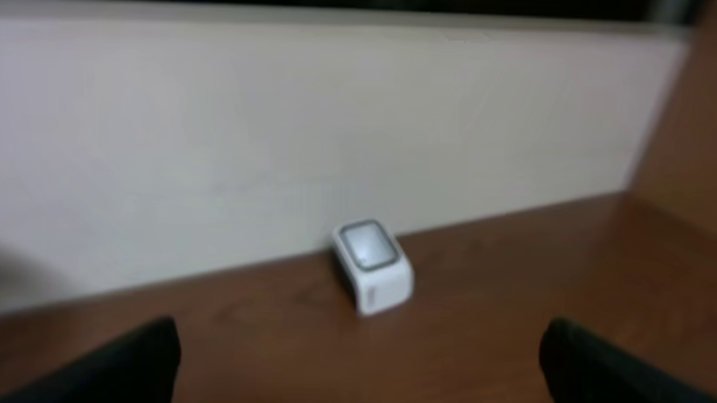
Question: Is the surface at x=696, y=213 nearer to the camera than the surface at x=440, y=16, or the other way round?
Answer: surface at x=440, y=16

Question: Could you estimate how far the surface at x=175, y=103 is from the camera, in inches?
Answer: 18.4

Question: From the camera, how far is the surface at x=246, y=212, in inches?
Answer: 22.6

